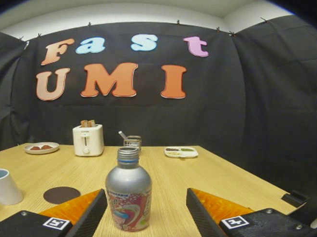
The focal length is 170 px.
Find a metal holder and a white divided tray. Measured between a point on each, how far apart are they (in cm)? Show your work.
Metal holder: at (132, 141), depth ≈ 71.1 cm
White divided tray: at (181, 152), depth ≈ 72.3 cm
Gap in the image plane ≈ 21.6 cm
Depth gap = 72.3 - 71.1 = 1.2 cm
Total distance = sqrt(gap in the image plane^2 + depth gap^2) = sqrt(21.6^2 + 1.2^2) = 21.6 cm
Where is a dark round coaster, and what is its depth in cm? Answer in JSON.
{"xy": [61, 194], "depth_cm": 28.8}
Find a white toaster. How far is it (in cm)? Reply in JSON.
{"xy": [88, 139], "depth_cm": 64.1}
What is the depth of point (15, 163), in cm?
46.8
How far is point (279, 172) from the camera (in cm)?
63.6
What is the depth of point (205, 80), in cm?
91.2
